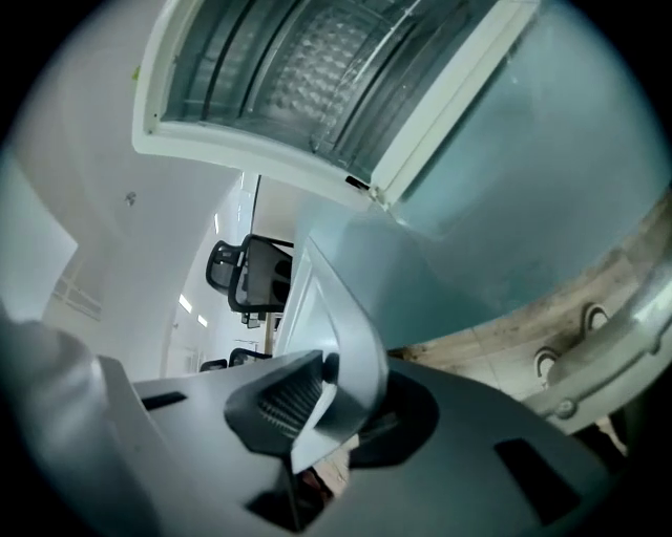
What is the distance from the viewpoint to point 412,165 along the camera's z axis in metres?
0.11

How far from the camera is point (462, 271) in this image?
8.7 centimetres

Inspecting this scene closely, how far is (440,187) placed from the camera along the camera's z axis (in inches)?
4.15

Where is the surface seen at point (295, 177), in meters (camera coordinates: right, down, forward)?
(-0.037, -0.083, 0.125)

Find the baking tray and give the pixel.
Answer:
[347,325]

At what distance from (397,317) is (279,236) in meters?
1.13

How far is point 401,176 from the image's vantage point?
12.2 cm

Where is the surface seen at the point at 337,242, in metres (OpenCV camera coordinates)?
(-0.001, -0.051, 0.273)

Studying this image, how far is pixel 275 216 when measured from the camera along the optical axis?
3.107ft

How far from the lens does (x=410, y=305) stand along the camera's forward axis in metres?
0.12

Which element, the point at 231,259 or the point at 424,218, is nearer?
the point at 424,218

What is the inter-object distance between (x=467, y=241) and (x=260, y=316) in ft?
5.37

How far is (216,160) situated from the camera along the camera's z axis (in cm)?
9.7

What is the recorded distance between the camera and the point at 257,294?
2.650ft

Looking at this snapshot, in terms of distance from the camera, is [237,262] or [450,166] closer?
[450,166]

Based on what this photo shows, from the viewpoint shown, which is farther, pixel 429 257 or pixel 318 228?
pixel 318 228

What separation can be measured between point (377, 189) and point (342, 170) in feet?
0.13

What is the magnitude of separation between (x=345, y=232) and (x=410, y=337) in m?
0.18
